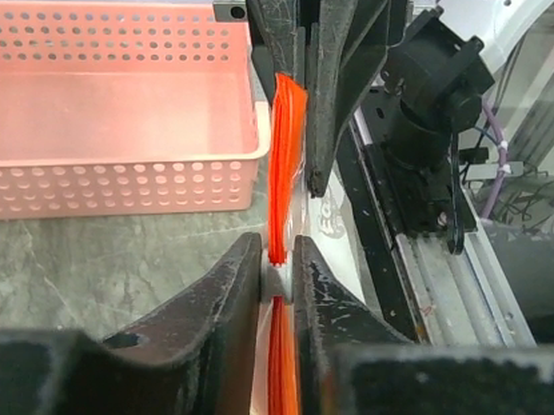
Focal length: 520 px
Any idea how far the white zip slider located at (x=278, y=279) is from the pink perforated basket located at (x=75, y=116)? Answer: 45.0 cm
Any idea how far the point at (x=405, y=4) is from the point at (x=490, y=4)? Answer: 25.2 cm
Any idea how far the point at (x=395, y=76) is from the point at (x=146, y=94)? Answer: 26.3 cm
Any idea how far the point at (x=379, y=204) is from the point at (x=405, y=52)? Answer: 14.8 cm
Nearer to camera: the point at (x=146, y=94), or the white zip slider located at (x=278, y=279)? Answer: The white zip slider located at (x=278, y=279)
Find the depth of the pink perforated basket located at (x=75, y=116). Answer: 52.5 cm
